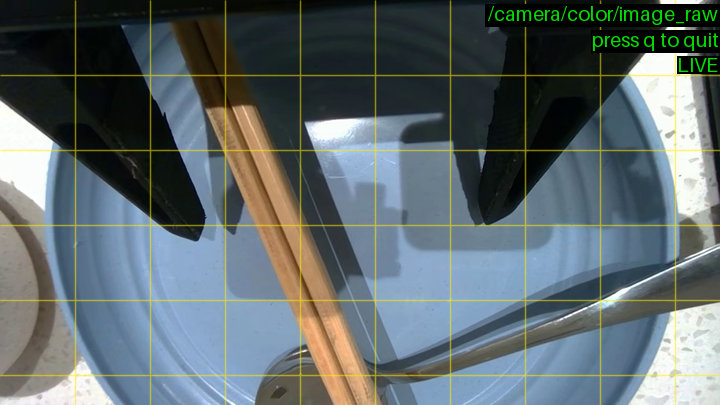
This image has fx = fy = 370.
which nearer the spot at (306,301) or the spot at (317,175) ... The spot at (306,301).
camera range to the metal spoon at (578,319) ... 12.1 cm.
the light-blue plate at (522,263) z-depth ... 13.6 cm.
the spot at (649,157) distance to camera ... 10.7 cm.
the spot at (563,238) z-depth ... 13.3 cm.
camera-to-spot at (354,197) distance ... 13.7 cm.
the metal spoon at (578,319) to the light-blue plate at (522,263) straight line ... 2.5 cm.
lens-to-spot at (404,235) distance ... 13.8 cm.
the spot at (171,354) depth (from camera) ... 14.8 cm.
